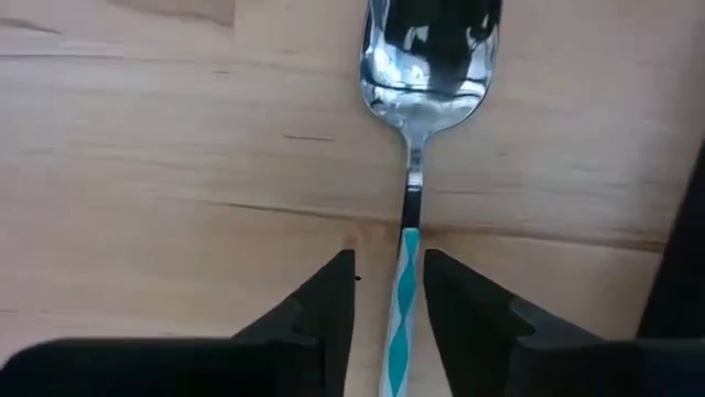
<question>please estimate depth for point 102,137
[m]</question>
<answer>Around 0.115m</answer>
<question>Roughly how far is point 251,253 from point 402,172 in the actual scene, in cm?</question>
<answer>Around 5.9cm</answer>
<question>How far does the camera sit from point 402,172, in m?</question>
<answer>Around 0.121m</answer>
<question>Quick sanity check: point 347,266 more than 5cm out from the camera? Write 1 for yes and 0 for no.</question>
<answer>1</answer>
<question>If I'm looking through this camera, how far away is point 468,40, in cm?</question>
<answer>Around 10.0cm</answer>
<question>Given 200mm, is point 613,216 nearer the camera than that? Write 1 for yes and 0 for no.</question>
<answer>1</answer>
